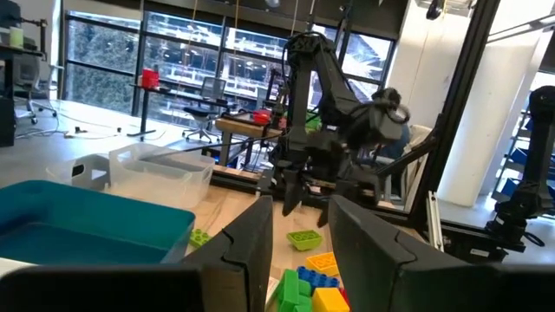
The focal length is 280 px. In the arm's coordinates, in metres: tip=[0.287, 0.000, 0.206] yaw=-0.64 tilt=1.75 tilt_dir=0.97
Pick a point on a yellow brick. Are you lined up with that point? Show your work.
Yellow brick: pixel (326, 295)
Going straight down, the gripper lands: below the image
Error right in the image ~ 0.087 m
Error up in the image ~ 0.215 m
Image right, in the arm's axes = (cos(yaw), sin(yaw)) = (cos(-0.64), sin(-0.64)) = (0.802, -0.597)
Image up, in the arm's axes = (-sin(yaw), cos(yaw)) = (0.597, 0.802)
Move = error right * image right + error up * image up = 0.087 * (0.802, -0.597) + 0.215 * (0.597, 0.802) = (0.198, 0.120) m
Target = tip + move = (0.287, 0.000) + (0.198, 0.120) = (0.485, 0.120) m
Length of the move = sqrt(0.198**2 + 0.120**2) = 0.232 m
Lined up (within 0.02 m)? 0.232 >= 0.02, so no
